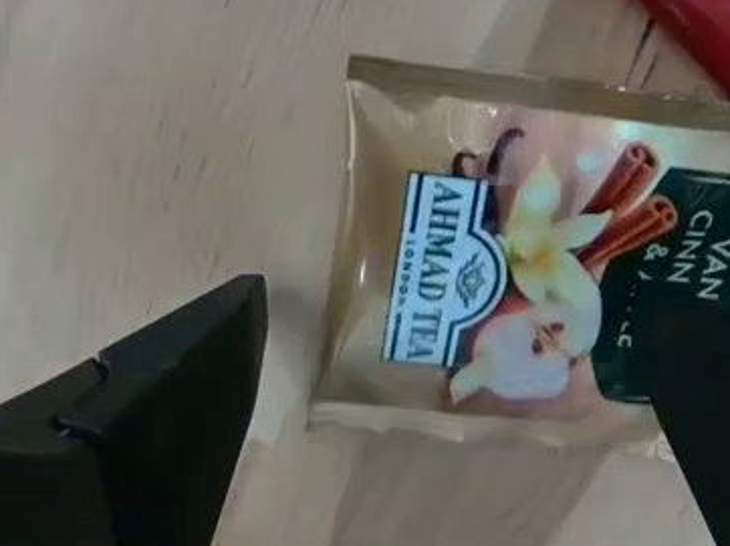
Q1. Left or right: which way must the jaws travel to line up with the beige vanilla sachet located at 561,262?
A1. right

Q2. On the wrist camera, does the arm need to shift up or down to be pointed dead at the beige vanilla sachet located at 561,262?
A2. up

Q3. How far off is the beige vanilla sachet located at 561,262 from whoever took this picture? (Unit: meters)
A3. 0.103 m

